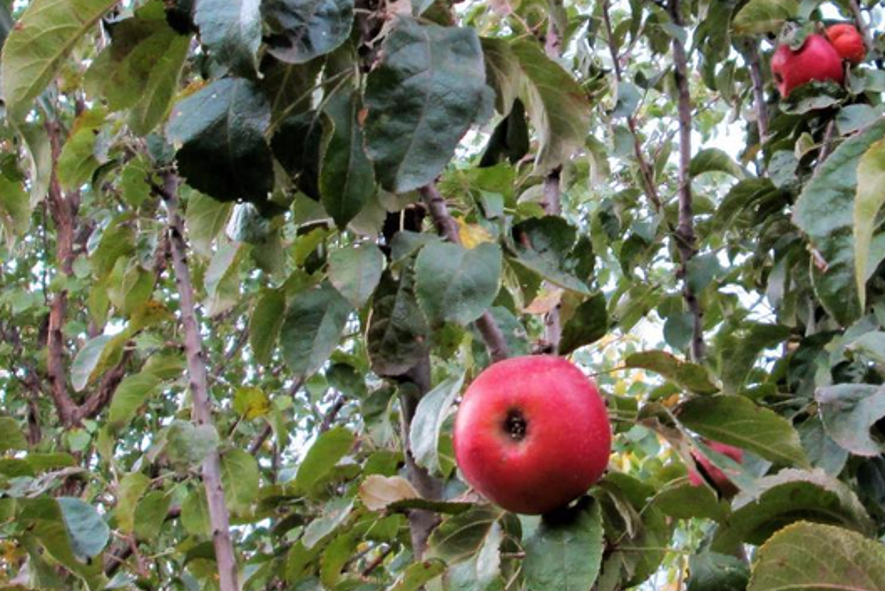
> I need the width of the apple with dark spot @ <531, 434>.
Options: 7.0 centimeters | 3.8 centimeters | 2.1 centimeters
7.0 centimeters
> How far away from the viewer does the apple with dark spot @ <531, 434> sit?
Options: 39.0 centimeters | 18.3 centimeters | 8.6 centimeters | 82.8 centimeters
82.8 centimeters
